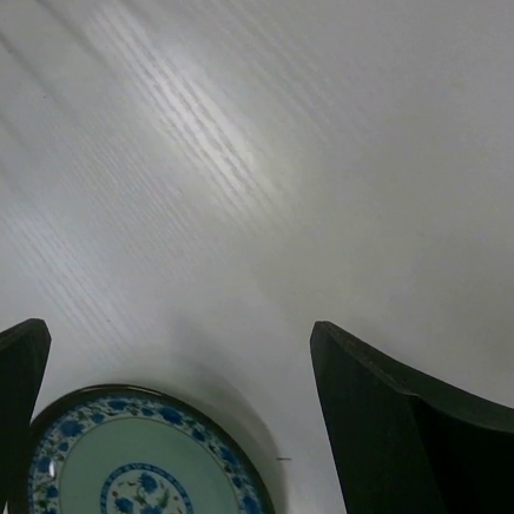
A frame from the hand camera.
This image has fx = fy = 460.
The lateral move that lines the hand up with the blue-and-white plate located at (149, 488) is 1.9 cm left.
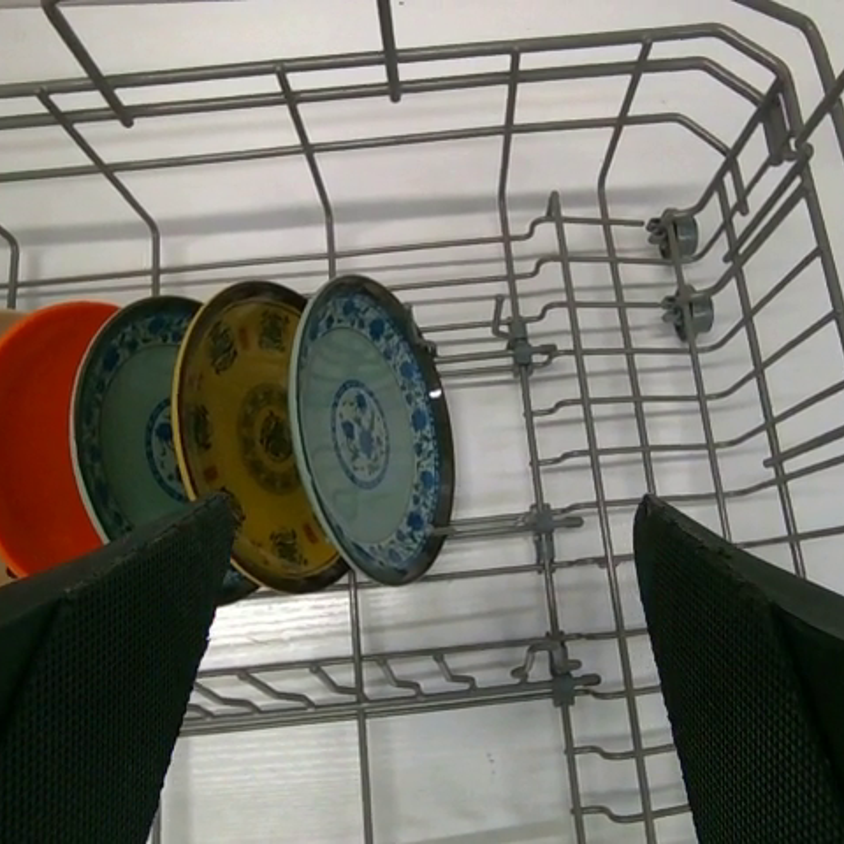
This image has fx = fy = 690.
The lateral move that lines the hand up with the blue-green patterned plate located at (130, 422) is 14.1 cm left.
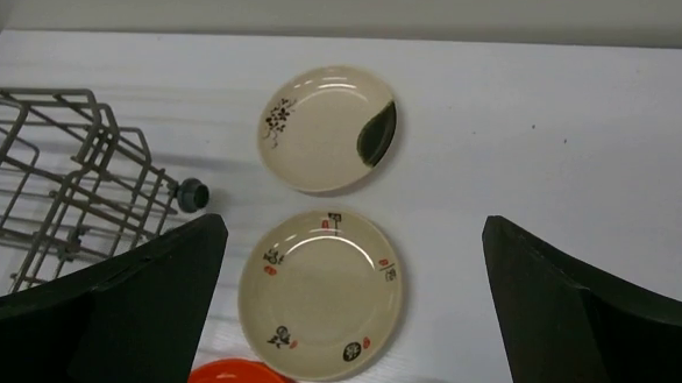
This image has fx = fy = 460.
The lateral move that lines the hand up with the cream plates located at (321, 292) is 3.9 cm left.
